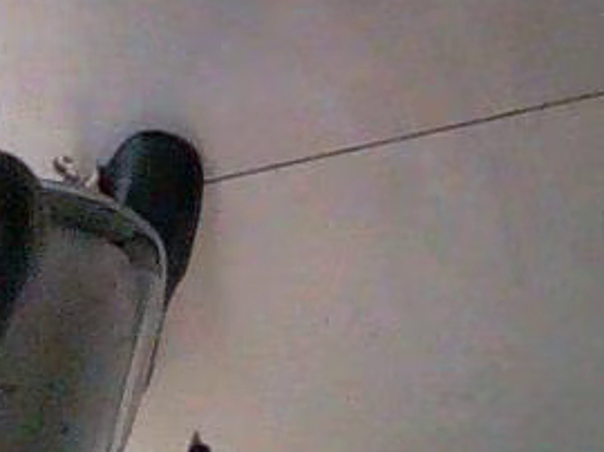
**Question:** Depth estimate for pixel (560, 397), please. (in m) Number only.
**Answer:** 0.666

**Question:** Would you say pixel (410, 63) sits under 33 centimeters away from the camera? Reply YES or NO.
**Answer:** NO

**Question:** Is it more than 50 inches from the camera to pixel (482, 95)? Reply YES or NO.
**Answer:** NO

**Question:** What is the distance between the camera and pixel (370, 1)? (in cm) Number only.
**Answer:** 61.2

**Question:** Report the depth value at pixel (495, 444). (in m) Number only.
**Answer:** 0.669

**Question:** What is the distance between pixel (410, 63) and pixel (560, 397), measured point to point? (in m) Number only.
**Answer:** 0.260

